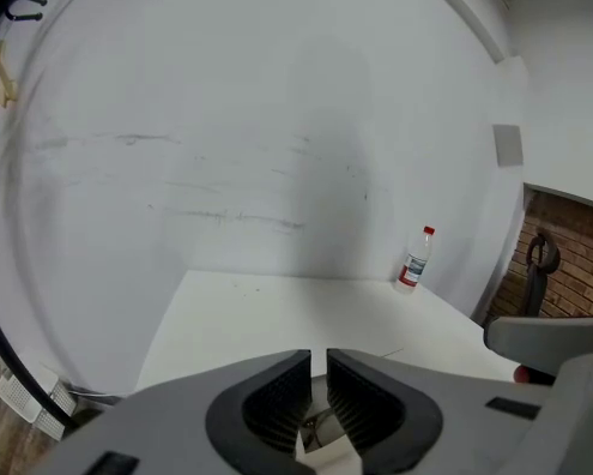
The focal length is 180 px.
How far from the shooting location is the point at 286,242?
472mm

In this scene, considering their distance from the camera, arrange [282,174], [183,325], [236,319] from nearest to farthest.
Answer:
1. [183,325]
2. [236,319]
3. [282,174]

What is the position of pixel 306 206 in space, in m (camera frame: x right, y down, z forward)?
(0.024, -0.079, 0.460)

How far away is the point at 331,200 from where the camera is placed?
473mm

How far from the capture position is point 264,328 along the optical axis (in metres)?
0.30

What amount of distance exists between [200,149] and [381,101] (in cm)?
48.8

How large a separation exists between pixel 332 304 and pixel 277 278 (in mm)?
160

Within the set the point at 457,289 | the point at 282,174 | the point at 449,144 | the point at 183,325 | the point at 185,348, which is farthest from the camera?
the point at 457,289

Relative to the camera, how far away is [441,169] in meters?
0.54

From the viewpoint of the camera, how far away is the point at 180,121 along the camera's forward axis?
334 mm

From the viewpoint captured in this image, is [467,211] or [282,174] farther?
[467,211]

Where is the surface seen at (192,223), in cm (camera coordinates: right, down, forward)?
(-24.4, -3.5, 40.0)

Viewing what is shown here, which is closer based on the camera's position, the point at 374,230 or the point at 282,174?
the point at 282,174

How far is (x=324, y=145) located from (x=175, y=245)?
0.43 m

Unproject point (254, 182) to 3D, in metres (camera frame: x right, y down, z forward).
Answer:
(-0.098, -0.126, 0.413)

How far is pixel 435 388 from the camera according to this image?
0.04m

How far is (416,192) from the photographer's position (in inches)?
21.21

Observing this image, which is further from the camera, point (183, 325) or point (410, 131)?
point (410, 131)

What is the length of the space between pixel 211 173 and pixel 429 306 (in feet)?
2.35

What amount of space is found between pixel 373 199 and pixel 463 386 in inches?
20.68

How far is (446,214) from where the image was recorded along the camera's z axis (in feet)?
2.00

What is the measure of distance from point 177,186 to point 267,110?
0.854 ft

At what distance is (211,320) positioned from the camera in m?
0.29
